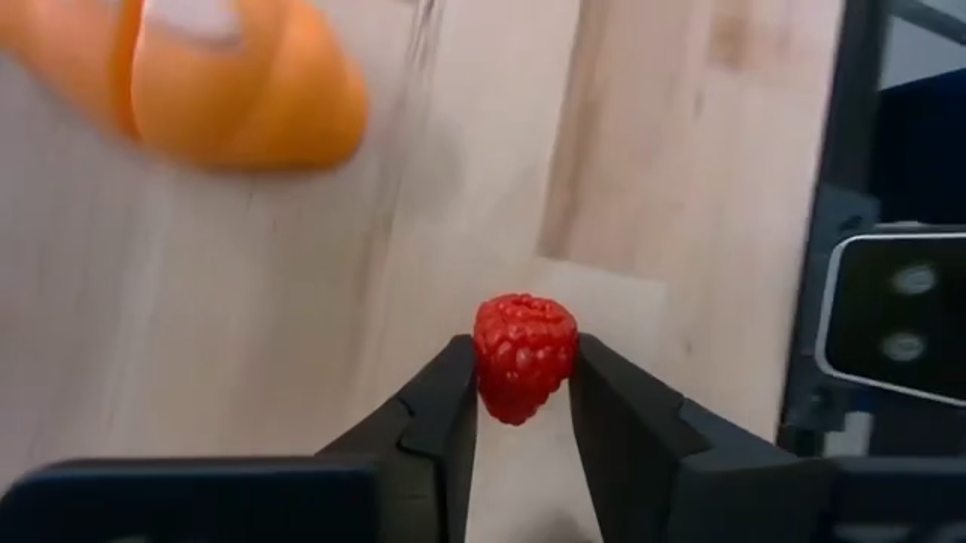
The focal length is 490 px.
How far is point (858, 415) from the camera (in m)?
0.143
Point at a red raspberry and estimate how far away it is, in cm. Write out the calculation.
Pixel: (524, 331)
Edge pixels: (525, 294), (525, 420)
Apparent span = 420 - 294 = 126 px
Actual span ~ 2.7 cm
Depth = focal length * actual span / apparent span = 490 * 2.7 / 126 = 10.5 cm
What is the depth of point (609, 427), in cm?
8.0
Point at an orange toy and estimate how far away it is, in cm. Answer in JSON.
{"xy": [219, 77], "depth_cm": 8.7}
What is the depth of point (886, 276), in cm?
13.5
